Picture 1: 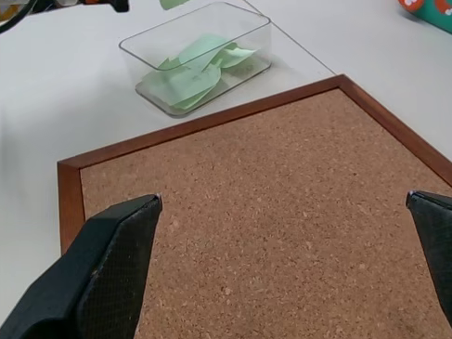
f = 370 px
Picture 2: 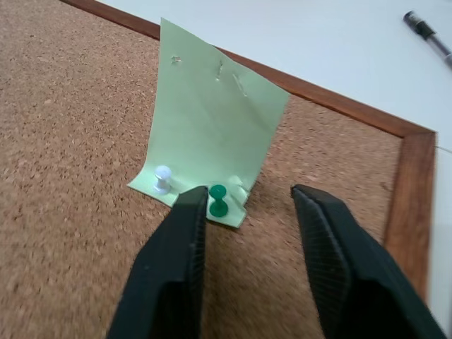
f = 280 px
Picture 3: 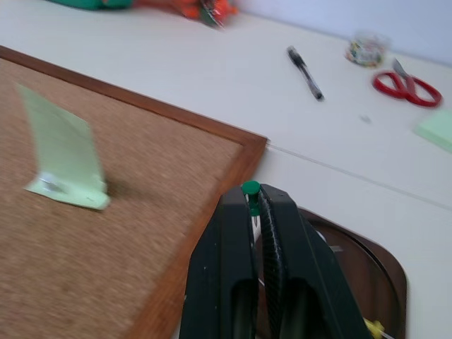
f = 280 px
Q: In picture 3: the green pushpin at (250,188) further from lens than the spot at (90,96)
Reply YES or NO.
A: NO
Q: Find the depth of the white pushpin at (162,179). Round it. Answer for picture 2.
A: Approx. 11 cm
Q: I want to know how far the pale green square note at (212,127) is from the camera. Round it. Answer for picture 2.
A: Approx. 11 cm
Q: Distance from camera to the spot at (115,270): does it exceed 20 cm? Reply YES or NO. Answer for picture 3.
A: NO
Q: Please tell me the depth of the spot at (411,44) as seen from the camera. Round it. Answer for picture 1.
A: Approx. 43 cm
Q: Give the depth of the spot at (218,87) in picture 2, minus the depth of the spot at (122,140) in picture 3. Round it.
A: -11 cm
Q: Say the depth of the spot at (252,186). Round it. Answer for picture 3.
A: Approx. 10 cm
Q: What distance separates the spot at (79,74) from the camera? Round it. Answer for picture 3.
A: Approx. 27 cm
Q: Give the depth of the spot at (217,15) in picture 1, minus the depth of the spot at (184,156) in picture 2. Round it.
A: 34 cm
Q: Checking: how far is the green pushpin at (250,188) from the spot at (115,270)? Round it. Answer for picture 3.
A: Approx. 9 cm
